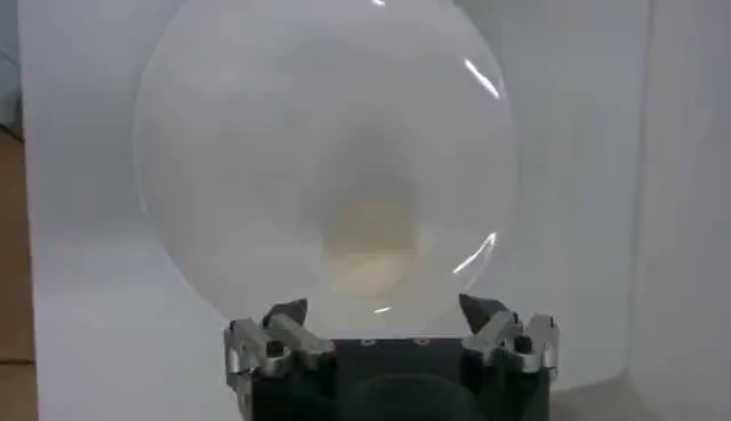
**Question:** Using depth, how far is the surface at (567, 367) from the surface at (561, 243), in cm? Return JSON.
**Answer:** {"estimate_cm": 14.5}

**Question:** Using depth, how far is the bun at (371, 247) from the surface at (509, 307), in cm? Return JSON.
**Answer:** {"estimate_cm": 16.9}

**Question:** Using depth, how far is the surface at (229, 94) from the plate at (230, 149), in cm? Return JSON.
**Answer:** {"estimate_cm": 4.0}

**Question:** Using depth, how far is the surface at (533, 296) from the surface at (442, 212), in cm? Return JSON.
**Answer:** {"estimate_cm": 14.8}

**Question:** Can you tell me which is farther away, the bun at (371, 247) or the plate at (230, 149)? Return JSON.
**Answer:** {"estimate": "bun"}

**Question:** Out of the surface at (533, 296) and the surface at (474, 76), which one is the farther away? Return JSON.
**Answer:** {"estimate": "surface at (533, 296)"}

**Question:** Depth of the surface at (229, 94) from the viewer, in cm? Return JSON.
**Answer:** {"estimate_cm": 27.4}

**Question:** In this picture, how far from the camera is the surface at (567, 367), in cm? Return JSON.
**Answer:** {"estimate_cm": 41.9}

